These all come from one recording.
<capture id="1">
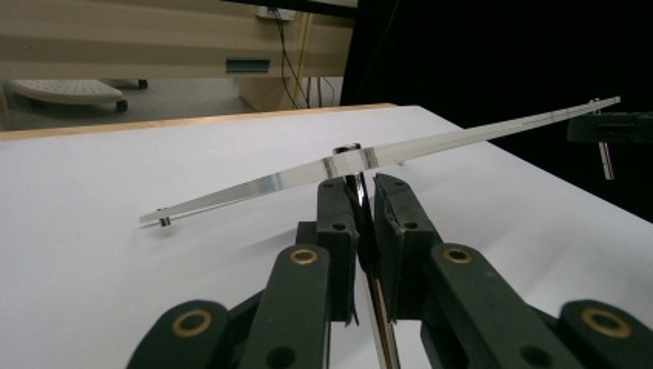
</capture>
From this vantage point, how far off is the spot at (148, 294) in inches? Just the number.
8.5

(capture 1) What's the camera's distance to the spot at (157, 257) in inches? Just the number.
9.6

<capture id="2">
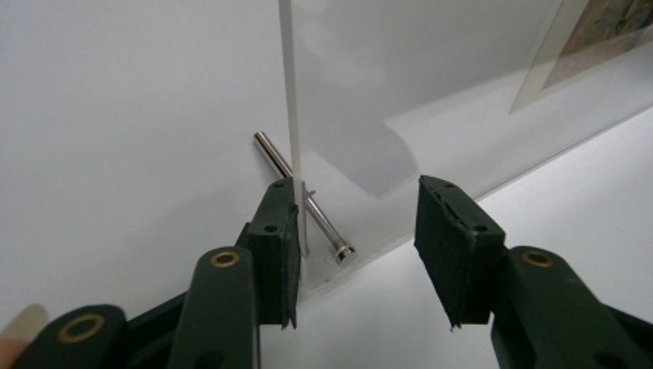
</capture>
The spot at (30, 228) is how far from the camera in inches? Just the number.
4.5

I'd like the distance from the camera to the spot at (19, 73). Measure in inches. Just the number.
5.7

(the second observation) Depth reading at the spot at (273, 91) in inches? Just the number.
6.4

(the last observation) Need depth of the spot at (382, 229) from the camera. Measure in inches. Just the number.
5.1

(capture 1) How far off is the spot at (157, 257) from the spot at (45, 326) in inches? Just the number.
2.8

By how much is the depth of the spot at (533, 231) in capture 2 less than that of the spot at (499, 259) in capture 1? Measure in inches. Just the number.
6.9

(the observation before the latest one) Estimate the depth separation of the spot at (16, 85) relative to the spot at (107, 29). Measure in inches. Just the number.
13.9

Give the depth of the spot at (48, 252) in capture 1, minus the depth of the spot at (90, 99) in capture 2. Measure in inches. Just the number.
3.3

